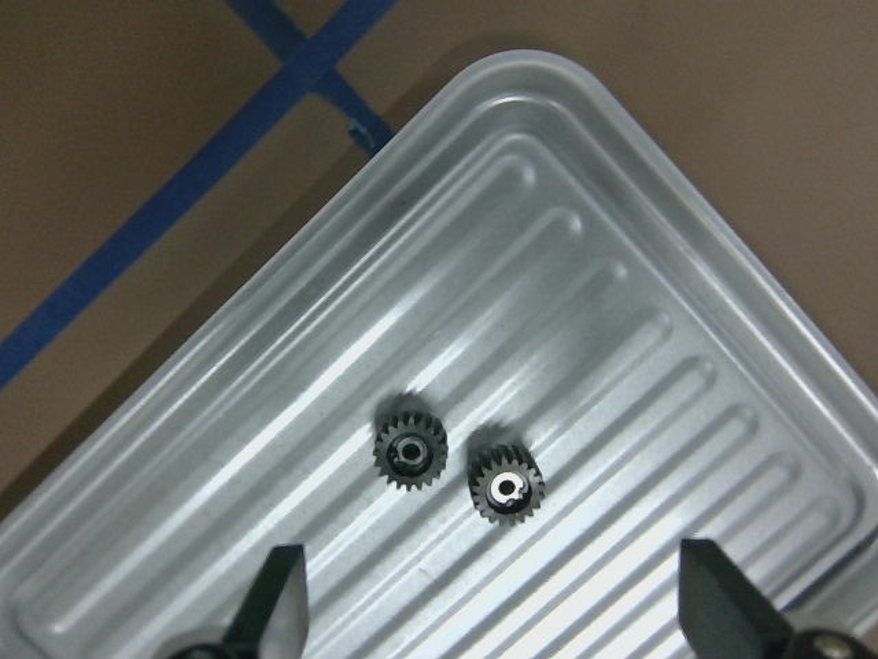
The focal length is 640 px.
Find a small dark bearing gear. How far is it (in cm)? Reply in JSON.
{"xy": [413, 440], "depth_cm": 17.2}
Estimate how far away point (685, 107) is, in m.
0.176
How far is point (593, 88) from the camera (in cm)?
16.8
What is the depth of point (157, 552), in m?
0.183
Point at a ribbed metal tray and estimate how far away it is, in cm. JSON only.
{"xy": [519, 268], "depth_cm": 17.8}
